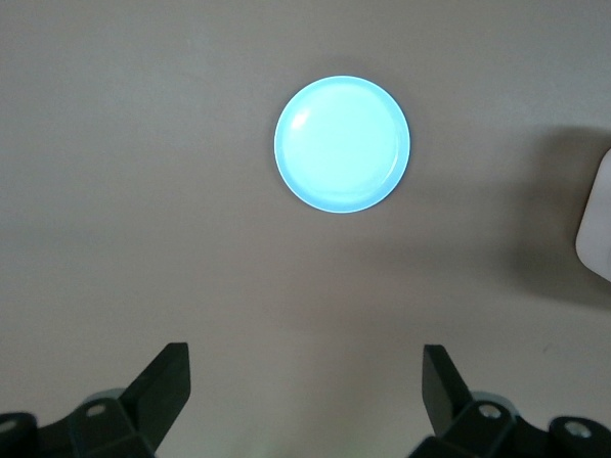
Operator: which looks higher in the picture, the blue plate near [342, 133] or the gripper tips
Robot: the blue plate near [342, 133]
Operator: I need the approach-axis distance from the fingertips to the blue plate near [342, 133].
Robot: ~405mm
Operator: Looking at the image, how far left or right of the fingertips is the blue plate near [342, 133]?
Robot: right 26mm
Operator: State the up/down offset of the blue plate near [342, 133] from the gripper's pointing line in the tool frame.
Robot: up 144mm
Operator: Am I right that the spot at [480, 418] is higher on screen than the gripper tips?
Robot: no
